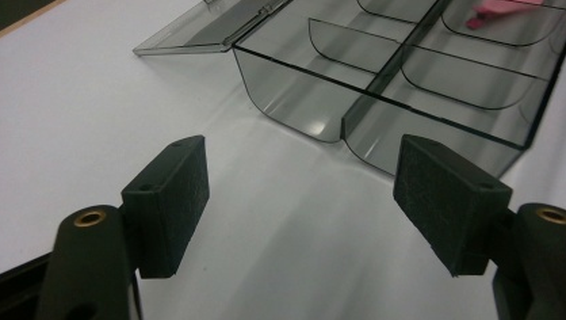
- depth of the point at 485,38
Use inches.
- I'd say 7.2in.
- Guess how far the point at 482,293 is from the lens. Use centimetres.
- Maybe 10.7cm.
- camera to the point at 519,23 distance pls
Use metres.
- Somewhere near 0.183m.
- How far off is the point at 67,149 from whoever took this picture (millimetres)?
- Its depth is about 181mm.
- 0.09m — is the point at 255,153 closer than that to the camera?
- no
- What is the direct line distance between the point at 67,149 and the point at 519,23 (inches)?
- 11.5in or so.
